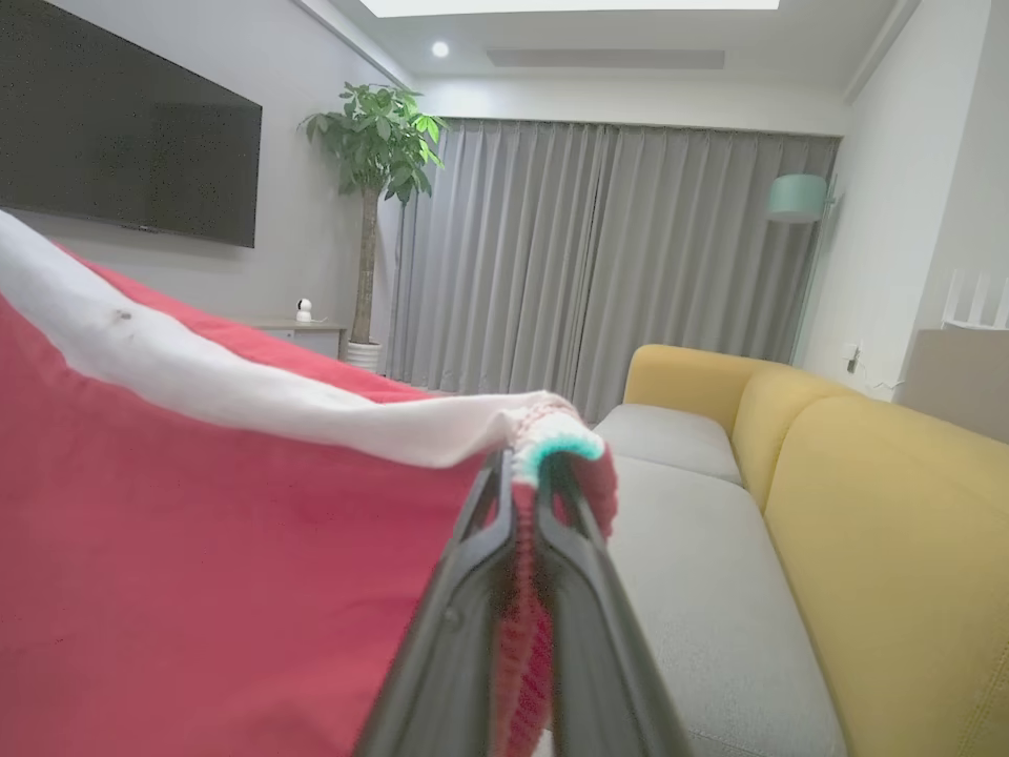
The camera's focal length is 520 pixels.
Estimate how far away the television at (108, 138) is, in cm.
202.5
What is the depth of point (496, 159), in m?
3.846
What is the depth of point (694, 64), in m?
3.182
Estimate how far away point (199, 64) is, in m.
2.328
